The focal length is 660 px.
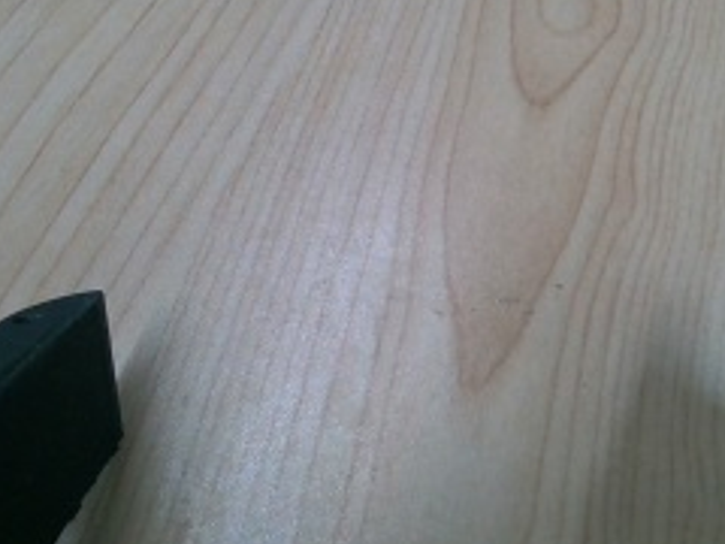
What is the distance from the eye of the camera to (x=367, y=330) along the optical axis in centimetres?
13.6

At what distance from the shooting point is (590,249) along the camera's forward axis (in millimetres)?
144

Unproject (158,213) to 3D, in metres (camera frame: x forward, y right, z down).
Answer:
(0.149, -0.046, -0.013)

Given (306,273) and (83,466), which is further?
(306,273)

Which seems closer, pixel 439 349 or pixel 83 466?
pixel 83 466

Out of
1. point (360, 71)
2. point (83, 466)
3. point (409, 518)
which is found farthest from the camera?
point (360, 71)

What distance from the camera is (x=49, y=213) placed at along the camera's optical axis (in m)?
0.150

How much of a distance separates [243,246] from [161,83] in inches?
2.10

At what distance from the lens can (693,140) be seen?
0.157 metres

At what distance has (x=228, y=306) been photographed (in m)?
0.139

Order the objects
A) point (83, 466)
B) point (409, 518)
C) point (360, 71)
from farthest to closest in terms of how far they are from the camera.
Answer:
point (360, 71) → point (409, 518) → point (83, 466)

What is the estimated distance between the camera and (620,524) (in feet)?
0.391

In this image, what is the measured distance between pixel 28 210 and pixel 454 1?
121mm

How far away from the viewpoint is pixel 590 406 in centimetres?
12.9

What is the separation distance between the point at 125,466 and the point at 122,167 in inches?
2.97

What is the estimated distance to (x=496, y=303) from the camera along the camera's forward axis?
0.454 ft

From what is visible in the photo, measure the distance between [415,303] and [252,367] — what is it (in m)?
0.036

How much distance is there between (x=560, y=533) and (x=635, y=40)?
12.5 cm

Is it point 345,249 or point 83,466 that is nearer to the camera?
point 83,466

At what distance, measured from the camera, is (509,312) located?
13.8cm

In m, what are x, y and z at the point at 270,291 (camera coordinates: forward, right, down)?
(0.140, -0.020, 0.004)

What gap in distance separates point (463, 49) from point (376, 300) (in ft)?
0.244

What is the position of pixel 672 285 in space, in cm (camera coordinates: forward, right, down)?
(14.0, 6.6, 0.3)
